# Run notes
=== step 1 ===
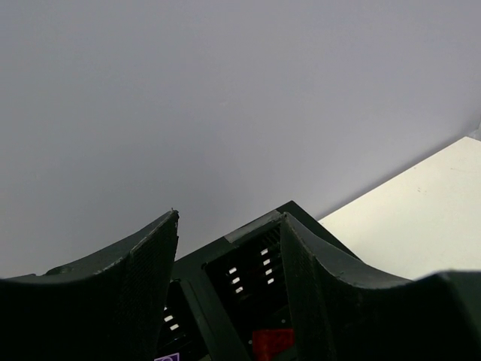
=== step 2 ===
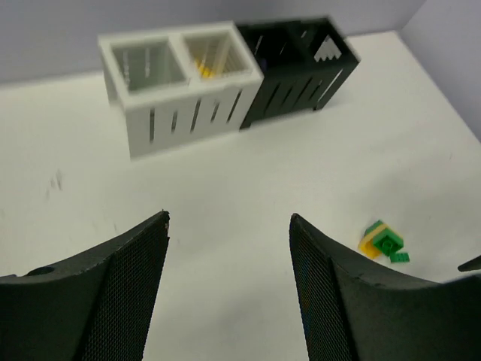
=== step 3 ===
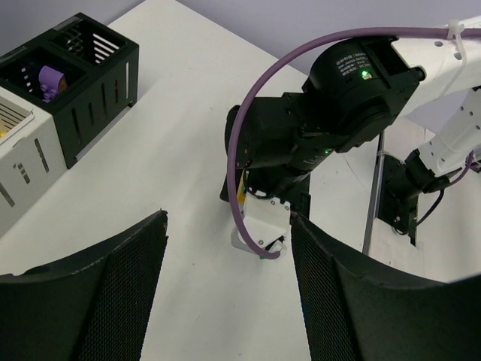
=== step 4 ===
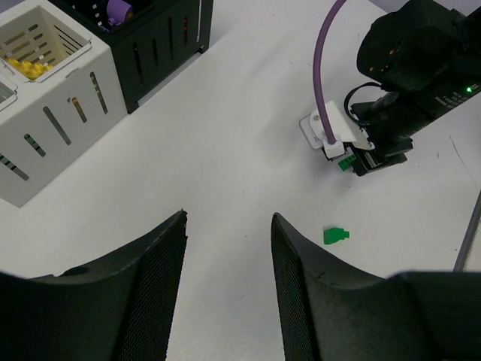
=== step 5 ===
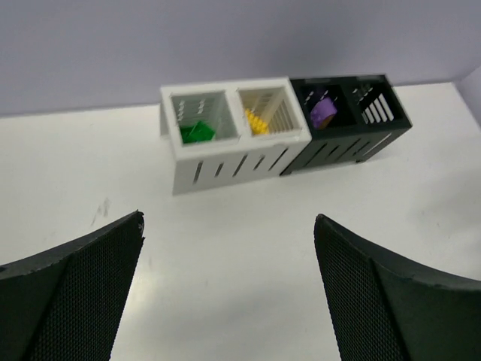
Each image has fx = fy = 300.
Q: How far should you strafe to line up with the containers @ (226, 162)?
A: Estimate: 1.5 centimeters left.
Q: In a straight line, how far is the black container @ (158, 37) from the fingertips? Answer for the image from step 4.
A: Looks like 32.1 centimeters.
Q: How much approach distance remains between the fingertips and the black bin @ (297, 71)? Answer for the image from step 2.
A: 31.5 centimeters ahead.
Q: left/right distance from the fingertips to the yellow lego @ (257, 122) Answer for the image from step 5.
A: 3.1 centimeters right, roughly.
